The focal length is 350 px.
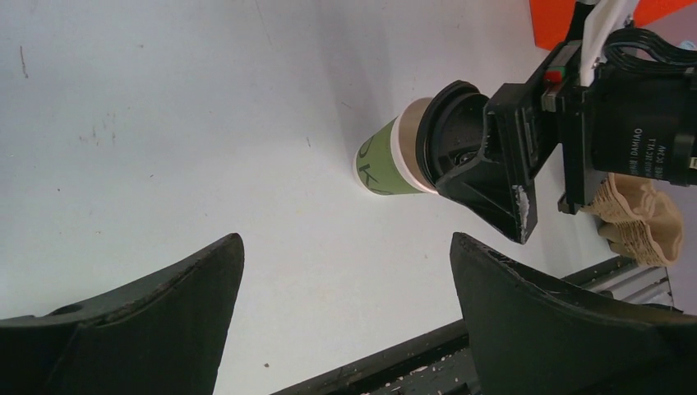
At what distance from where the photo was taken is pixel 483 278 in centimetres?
11.2

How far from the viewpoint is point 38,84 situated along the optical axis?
0.277 meters

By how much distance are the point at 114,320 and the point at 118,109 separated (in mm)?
296

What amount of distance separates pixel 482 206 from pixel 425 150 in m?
0.059

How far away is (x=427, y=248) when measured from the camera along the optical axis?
434mm

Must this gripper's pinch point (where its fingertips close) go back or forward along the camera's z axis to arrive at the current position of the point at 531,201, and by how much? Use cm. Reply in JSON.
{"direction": "forward", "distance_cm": 6.0}

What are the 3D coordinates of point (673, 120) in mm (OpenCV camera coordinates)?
(145, -35, 157)

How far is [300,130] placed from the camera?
1.232 feet

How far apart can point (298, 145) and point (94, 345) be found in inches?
12.65

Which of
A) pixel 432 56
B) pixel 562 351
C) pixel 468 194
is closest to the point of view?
pixel 562 351

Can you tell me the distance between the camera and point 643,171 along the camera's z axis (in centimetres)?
17.4

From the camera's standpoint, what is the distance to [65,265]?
0.890ft

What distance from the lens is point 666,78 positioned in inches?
6.39

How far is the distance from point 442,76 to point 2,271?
49.3cm

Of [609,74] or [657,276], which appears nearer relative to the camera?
[609,74]

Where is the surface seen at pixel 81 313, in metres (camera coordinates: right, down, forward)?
(-0.055, 0.023, 0.071)

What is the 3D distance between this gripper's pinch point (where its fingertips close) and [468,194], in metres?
0.131

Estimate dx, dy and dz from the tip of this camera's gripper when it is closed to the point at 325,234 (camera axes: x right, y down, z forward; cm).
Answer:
(-2.4, 2.0, 22.5)

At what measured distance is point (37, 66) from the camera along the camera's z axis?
0.279 meters

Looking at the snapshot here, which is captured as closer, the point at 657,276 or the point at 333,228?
the point at 333,228

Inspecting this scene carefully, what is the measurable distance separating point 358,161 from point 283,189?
0.088 meters

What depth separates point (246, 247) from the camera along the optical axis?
0.336m

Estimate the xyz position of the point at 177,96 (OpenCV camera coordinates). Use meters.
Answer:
(-0.159, -0.094, 0.323)

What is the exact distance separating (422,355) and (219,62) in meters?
0.389

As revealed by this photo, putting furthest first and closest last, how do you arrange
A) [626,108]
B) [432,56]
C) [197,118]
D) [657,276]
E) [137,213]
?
[657,276] → [432,56] → [197,118] → [137,213] → [626,108]

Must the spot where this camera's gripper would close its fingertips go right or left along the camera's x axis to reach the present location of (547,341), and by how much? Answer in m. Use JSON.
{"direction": "right", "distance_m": 0.045}

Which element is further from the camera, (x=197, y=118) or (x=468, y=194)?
(x=197, y=118)
